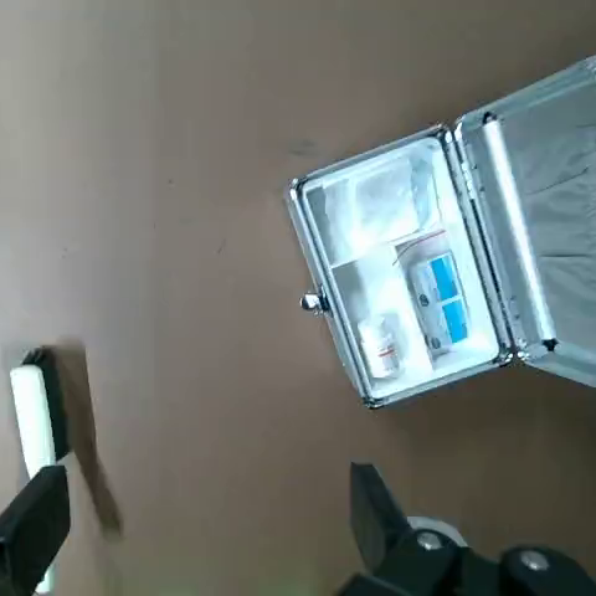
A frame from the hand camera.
What is the lateral distance, with direction, from the gripper tips to the small white bottle in cm?
=> Just about 15.1 centimetres right.
Give the along-axis distance from the fingertip plane to the small white bottle. Use cm.
=> About 34.3 centimetres along the axis.
